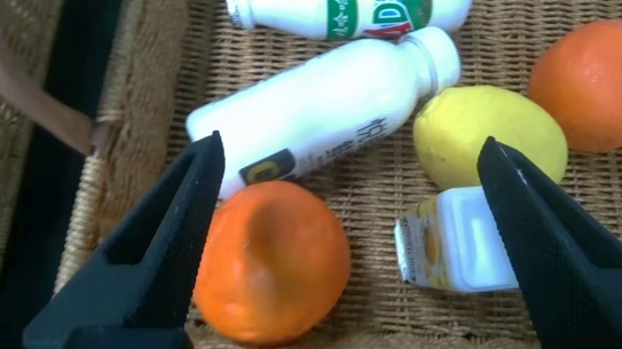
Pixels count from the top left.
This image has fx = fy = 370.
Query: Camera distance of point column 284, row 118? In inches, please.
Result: roughly 7.4 in
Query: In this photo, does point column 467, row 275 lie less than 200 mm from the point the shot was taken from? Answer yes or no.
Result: yes
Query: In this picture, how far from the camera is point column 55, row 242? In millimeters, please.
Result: roughly 230 mm
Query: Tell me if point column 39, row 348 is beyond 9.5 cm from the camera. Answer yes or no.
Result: no
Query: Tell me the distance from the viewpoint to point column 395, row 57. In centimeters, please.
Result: roughly 19.9 cm
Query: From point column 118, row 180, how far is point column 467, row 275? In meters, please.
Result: roughly 0.163 m
